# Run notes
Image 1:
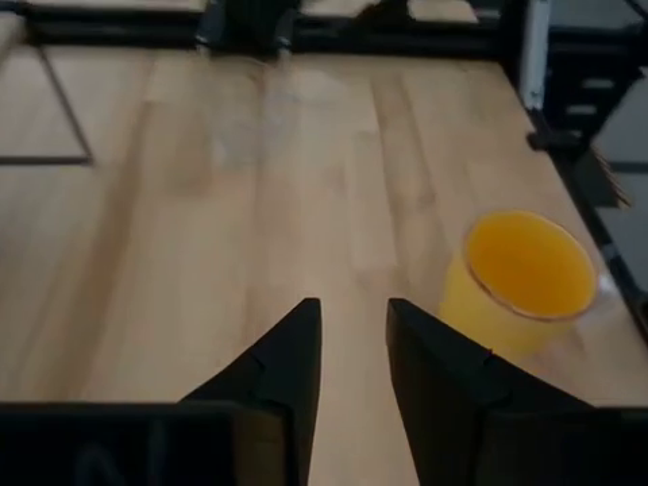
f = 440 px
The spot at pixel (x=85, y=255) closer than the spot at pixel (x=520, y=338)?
No.
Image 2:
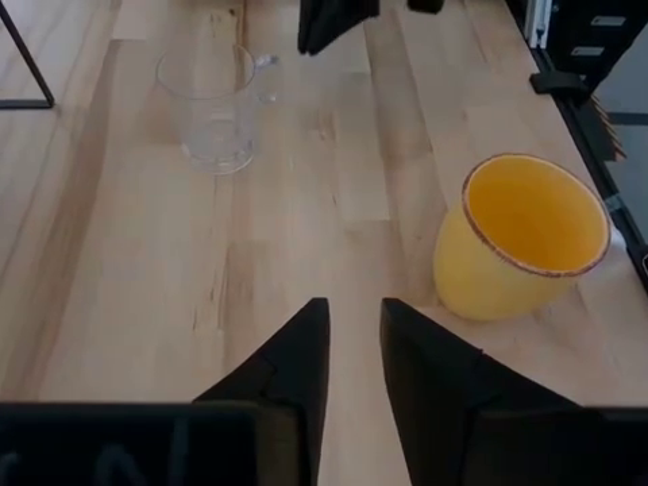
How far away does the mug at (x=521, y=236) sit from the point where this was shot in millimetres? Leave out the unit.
312
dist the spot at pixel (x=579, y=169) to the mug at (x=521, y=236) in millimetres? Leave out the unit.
171
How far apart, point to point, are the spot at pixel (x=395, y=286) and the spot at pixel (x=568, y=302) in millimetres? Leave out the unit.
139
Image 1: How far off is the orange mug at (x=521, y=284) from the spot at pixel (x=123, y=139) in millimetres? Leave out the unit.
425
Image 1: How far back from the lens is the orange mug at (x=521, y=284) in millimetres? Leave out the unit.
335
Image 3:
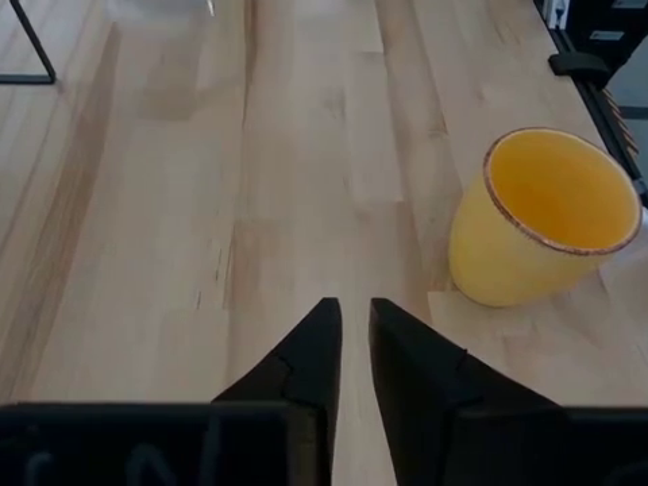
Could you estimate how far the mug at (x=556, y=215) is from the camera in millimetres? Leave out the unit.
288
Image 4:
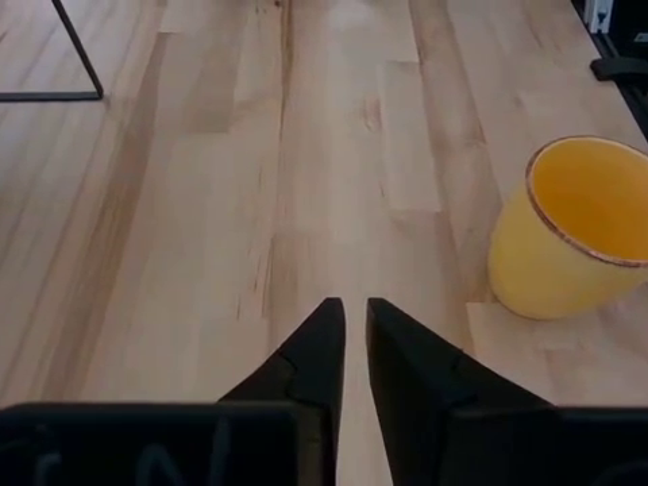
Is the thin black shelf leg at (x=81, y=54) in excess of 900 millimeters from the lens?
No.
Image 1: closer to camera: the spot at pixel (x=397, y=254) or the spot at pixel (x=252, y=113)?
spot at pixel (x=397, y=254)
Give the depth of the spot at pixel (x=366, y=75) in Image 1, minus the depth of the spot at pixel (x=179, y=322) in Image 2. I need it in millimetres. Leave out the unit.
281
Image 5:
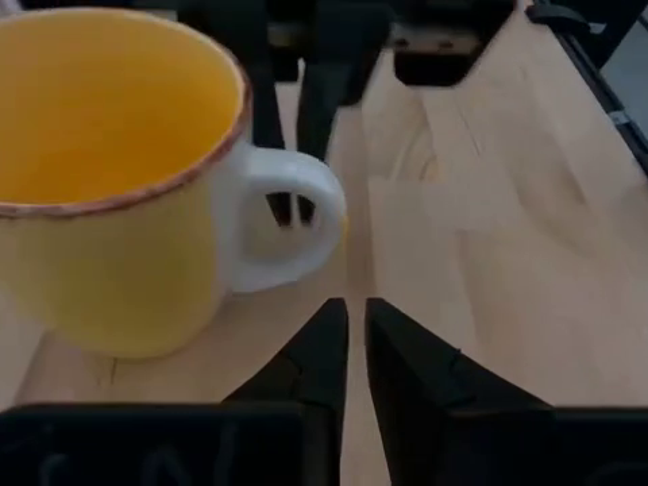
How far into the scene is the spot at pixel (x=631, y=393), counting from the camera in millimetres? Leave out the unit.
194
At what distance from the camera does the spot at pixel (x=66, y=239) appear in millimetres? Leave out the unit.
91
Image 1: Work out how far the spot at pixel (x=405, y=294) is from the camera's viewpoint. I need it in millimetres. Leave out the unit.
384
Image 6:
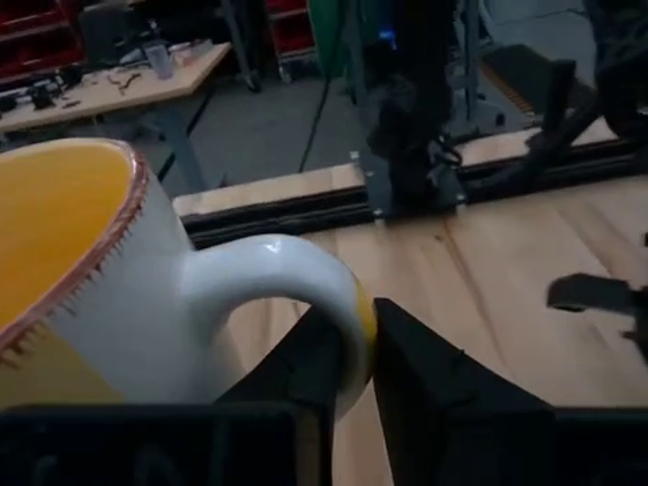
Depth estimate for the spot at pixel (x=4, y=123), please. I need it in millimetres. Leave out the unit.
2161
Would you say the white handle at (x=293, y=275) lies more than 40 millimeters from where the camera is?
Yes.
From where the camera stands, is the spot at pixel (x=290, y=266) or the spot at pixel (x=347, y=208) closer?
spot at pixel (x=290, y=266)
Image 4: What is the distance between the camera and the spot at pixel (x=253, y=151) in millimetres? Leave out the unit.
385
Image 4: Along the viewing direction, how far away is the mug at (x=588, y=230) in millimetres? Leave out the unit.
287
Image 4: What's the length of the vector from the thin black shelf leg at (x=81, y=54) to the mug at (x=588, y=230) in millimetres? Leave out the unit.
432
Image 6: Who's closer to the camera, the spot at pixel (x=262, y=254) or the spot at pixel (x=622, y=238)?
spot at pixel (x=262, y=254)
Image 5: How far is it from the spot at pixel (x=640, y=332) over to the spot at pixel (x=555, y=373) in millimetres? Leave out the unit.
59
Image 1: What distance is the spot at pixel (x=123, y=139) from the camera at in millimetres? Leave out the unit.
479
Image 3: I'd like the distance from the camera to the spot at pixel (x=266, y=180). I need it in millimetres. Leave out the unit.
358
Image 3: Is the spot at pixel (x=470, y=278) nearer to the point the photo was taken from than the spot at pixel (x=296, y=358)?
No.
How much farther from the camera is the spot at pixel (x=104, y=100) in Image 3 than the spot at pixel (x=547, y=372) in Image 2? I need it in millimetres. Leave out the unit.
76
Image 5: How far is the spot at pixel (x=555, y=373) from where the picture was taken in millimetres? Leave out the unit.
194
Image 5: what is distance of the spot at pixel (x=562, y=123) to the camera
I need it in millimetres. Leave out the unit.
326
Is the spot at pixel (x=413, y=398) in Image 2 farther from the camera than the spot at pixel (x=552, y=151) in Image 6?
No.
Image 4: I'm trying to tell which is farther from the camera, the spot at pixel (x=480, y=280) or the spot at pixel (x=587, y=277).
spot at pixel (x=480, y=280)
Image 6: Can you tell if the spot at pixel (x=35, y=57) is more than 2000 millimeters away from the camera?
Yes.
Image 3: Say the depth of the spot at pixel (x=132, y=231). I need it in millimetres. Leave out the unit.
323
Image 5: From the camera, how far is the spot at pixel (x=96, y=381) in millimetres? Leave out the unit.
164
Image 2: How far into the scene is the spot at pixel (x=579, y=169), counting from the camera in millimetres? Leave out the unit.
425
